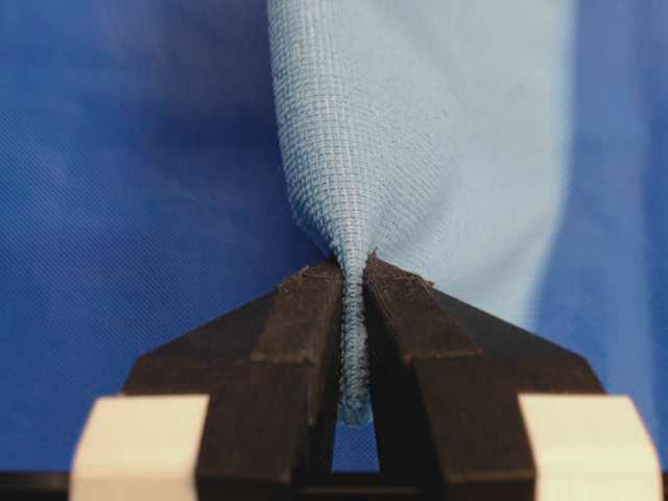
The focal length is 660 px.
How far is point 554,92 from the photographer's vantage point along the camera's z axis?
0.251 metres

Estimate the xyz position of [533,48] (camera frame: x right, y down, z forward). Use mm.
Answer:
(80, -75, 250)

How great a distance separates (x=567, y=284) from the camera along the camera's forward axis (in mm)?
245

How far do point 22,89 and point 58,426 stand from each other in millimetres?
127

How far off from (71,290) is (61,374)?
3.0cm

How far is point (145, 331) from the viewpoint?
237 millimetres

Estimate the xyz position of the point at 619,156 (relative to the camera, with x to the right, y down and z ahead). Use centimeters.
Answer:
(11.3, -3.4, 25.3)

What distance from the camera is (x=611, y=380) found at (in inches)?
9.48

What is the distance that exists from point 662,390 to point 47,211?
0.236 metres

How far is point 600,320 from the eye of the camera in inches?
9.60

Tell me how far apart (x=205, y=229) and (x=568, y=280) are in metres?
0.135

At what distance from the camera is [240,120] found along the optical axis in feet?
0.822

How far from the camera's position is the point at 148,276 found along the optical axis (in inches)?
9.47

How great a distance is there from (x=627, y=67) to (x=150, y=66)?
18.5 centimetres

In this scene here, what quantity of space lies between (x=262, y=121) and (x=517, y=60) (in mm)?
98

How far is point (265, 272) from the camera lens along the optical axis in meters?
0.241

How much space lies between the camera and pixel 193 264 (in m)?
0.241

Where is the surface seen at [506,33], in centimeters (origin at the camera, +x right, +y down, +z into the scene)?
(6.9, -7.9, 24.7)
